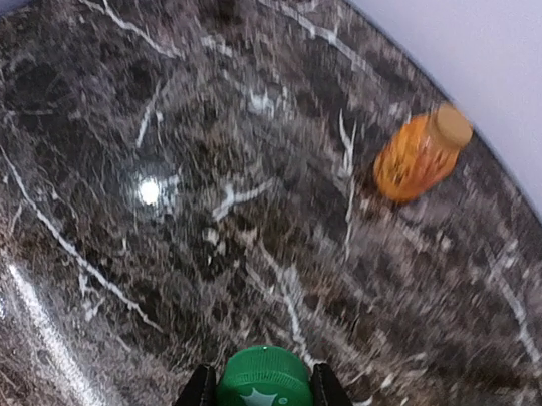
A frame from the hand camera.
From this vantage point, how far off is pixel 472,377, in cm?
Roughly 31 centimetres.

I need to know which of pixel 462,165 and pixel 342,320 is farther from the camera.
Pixel 462,165 is more distant.

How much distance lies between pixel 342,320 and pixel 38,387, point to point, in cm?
Around 30 centimetres.

